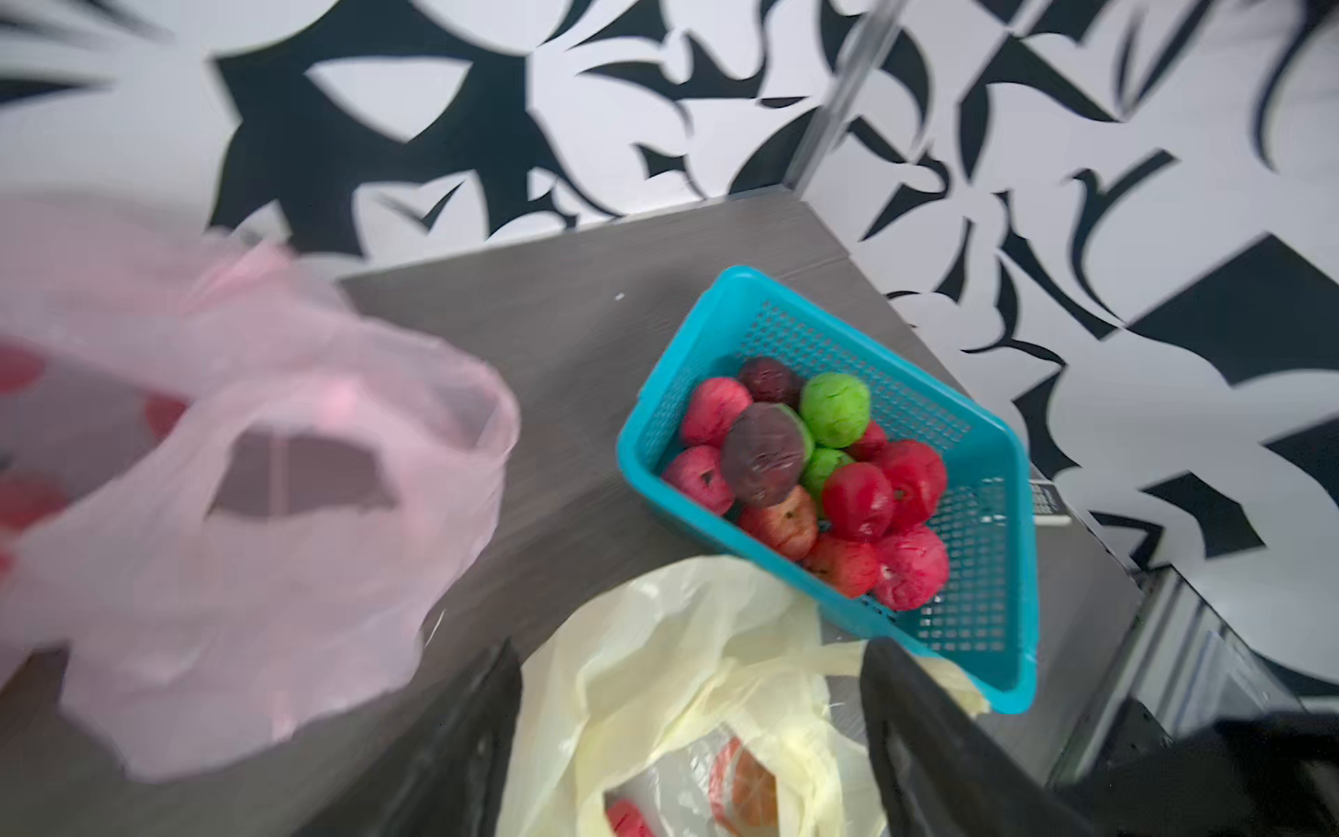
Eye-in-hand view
Can you tell whether the dark round apple located at (764,443) is broader than 4.5 cm? -> Yes
What is the depth value of the bag located at (676,713)? Report lengths in cm. No need to be exact. Digits only. -> 24
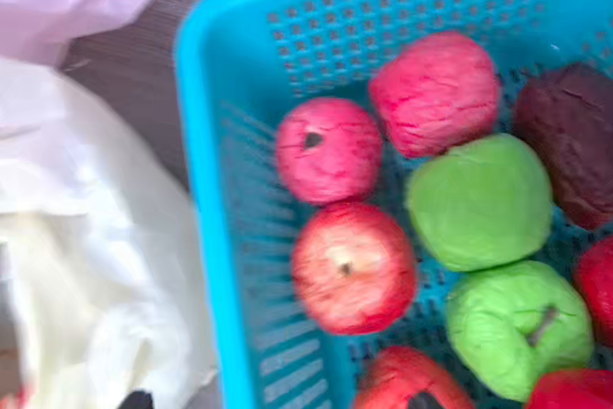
Can you tell whether the red apple located at (356,284) is broader than 4 cm? -> Yes
What is the depth value of the green apple located at (520,328)? Report lengths in cm. No need to be exact. Digits only. -> 23
